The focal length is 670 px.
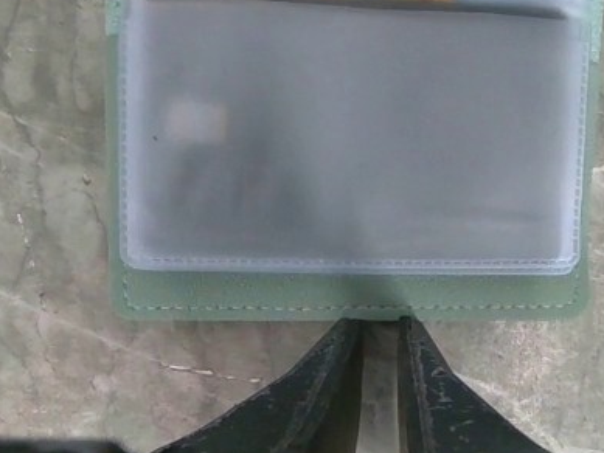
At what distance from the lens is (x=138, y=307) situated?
14.2cm

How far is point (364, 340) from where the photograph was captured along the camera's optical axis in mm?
147

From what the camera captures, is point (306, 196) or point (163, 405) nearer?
point (306, 196)

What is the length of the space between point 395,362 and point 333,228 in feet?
0.126

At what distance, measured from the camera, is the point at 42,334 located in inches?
6.04

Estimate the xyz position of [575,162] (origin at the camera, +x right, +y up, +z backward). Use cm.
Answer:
(5.5, 1.3, -13.0)

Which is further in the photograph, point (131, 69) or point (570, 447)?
point (570, 447)

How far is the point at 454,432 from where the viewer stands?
0.265ft

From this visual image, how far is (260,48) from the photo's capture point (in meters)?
0.132

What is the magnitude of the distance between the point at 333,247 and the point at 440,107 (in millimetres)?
35

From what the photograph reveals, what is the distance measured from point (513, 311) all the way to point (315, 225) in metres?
0.046

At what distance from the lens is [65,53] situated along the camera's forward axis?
0.146 meters

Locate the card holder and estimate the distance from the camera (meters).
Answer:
(347, 141), 0.132 meters

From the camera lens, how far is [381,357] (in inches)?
6.02

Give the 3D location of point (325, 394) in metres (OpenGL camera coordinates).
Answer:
(0.004, -0.024, -0.097)

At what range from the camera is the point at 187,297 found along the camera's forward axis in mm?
141

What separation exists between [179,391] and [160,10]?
8.1 centimetres
